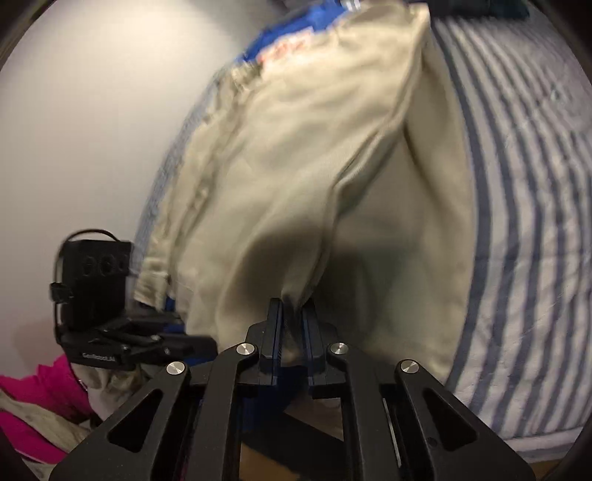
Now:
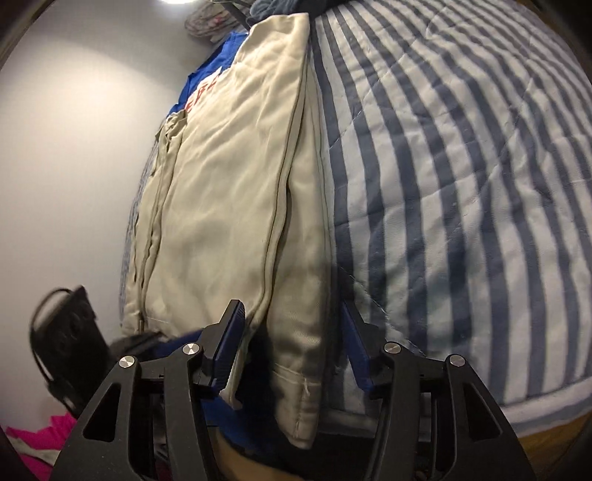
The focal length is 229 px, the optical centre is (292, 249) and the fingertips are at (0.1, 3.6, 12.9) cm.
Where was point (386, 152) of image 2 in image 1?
[526, 205]
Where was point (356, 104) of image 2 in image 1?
[498, 140]
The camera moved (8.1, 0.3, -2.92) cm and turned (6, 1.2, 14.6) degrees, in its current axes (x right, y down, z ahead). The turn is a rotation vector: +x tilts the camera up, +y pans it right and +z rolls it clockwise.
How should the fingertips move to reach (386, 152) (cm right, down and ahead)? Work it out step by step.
Match in image 1: (526, 205)
Lens distortion: too large to triangulate
Depth by eye ≈ 12.3 cm
Right of the camera ≈ 5.8 cm
Down from the camera ≈ -6.0 cm
From the fingertips = (right, down, depth) - fingertips = (5.8, -6.0, 12.3) - (0.1, 3.6, 12.9) = (5.7, -9.6, -0.6) cm
Would the fingertips close on that exact spot? no
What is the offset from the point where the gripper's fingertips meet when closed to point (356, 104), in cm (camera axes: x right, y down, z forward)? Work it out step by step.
Match in image 1: (498, 140)
Lens distortion: too large to triangulate
Depth by eye ≈ 14.4 cm
Right of the camera ≈ 4.9 cm
Down from the camera ≈ -11.1 cm
From the fingertips = (right, down, depth) - fingertips = (4.9, -11.1, 14.4) - (0.1, 3.6, 12.9) = (4.8, -14.7, 1.5) cm
Would the fingertips close on that exact spot? no
